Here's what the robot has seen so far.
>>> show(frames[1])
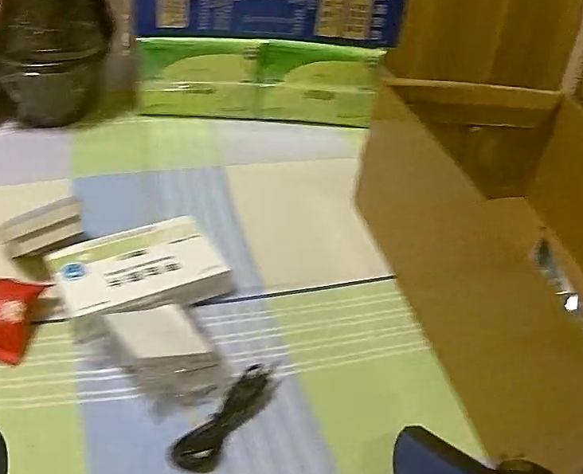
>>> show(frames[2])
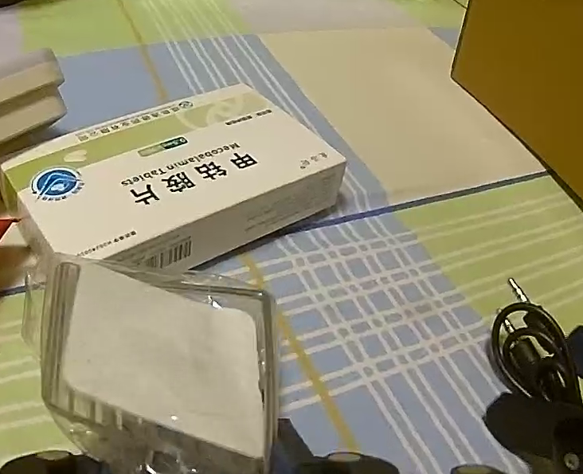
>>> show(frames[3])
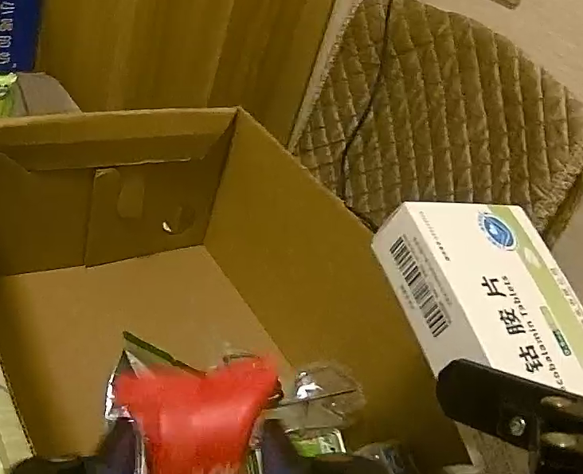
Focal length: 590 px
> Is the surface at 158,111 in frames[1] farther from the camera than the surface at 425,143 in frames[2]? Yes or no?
Yes.
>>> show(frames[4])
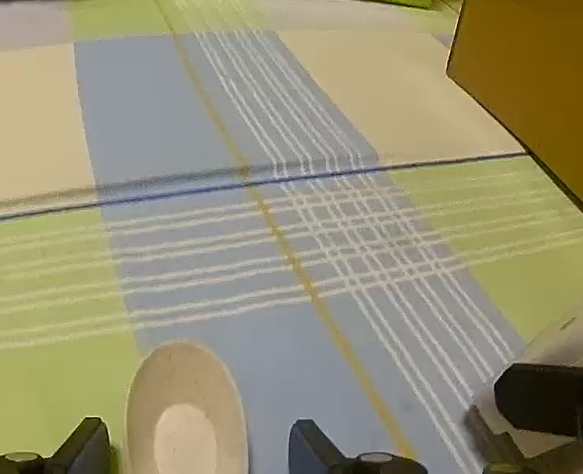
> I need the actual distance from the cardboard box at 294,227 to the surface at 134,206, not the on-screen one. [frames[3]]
4.7 in.
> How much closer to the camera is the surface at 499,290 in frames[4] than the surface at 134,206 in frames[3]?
6.8 in.
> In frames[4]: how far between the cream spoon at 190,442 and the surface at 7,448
2.3 in.
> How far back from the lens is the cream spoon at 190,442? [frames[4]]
5.9 in.
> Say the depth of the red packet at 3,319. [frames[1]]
14.3 in.
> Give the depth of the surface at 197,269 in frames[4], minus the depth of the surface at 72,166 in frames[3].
-5.7 in.
